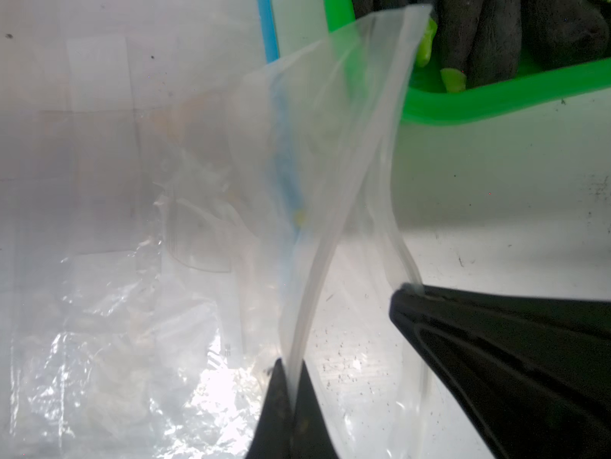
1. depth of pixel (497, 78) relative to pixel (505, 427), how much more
120 mm
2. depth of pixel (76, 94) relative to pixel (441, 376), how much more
113 mm
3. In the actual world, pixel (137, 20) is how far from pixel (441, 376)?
335 mm
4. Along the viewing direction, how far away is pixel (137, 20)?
224 mm
